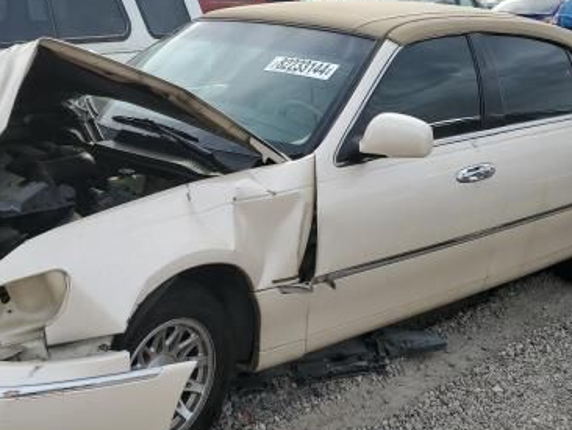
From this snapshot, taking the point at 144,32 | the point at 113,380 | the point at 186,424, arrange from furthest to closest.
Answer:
the point at 144,32, the point at 186,424, the point at 113,380

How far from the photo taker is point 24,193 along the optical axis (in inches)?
114

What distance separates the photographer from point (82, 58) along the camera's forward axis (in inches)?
109

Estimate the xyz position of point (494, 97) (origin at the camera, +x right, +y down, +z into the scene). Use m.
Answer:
(1.04, -0.58, 4.27)

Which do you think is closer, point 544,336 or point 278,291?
point 278,291

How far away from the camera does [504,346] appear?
4.47 m

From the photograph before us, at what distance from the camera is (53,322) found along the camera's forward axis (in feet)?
8.24

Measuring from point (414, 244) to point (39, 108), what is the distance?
5.72 feet

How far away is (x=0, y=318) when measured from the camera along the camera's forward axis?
256 cm

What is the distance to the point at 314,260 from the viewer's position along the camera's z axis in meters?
3.37

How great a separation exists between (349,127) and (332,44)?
1.79 ft

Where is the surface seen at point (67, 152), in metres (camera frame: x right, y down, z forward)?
(-0.90, -0.26, 3.40)

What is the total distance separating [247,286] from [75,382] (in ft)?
3.04

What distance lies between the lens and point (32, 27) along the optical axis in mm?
5975

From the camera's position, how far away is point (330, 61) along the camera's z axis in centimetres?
378

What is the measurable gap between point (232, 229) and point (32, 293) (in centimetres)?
79

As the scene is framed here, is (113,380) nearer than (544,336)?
Yes

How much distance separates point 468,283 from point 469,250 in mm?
212

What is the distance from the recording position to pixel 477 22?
4.31m

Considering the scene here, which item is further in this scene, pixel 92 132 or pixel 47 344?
pixel 92 132

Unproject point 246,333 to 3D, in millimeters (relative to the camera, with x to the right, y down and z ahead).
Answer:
(-160, 475, 3300)

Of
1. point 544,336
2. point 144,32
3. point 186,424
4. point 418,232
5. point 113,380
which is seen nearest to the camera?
point 113,380

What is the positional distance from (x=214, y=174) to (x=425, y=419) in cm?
146
